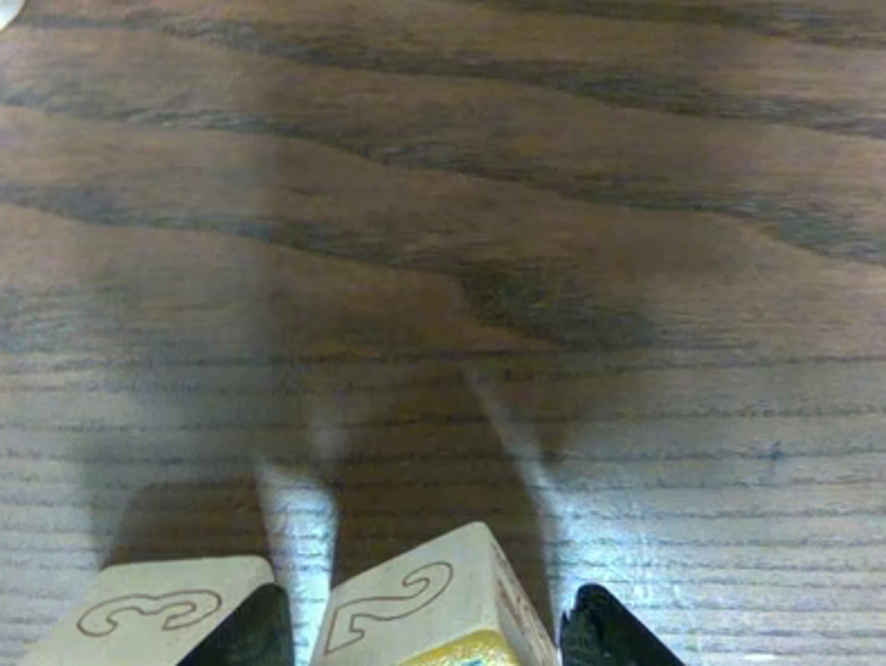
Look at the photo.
Operator: How much should the claw move across and up or down to aim at the yellow-topped cube at x=417, y=613?
Robot: right: 0.000 m and up: 0.001 m
Operator: From the camera, how far is the yellow-topped cube at x=417, y=613?
Robot: 0.096 m
